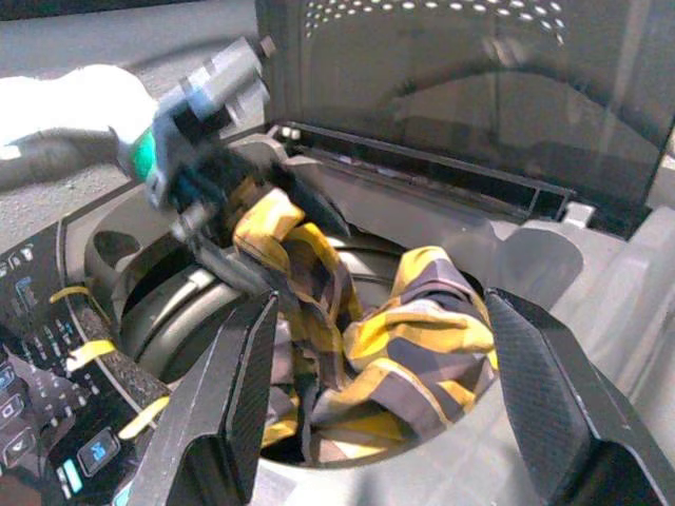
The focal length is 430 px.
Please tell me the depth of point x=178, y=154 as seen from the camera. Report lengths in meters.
0.221 meters
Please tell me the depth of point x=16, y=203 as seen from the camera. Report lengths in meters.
0.524 meters
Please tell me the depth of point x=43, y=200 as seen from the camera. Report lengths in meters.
0.545 meters
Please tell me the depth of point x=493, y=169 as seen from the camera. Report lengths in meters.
0.369 meters
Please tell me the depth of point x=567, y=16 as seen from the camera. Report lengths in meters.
0.288 meters
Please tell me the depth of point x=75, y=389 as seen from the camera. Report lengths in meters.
0.224 meters
